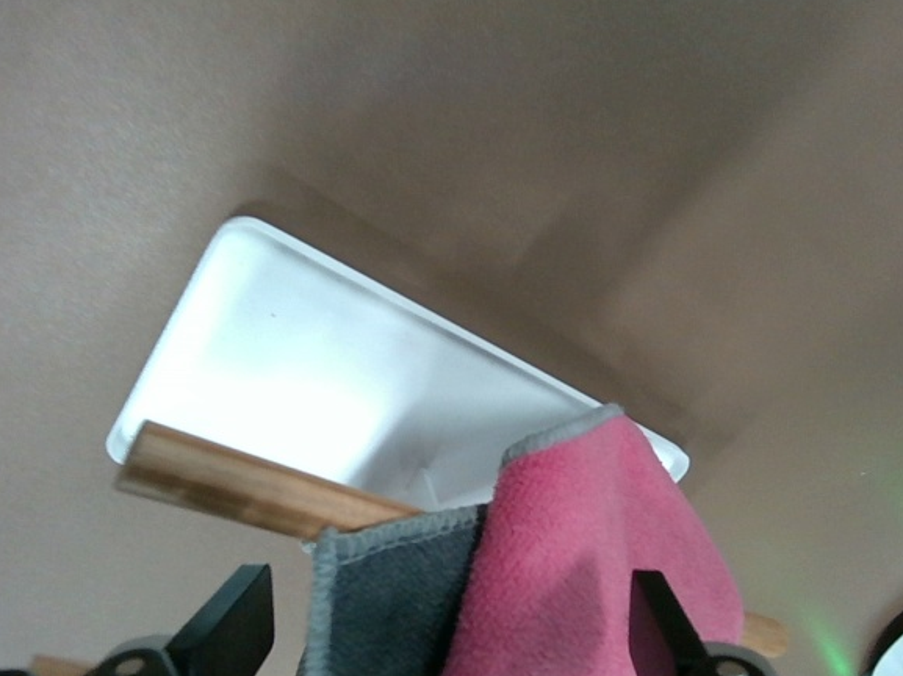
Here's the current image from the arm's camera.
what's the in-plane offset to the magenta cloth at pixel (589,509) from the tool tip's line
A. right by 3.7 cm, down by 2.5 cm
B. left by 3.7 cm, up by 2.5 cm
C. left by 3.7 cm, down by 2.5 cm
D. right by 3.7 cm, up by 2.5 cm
D. right by 3.7 cm, up by 2.5 cm
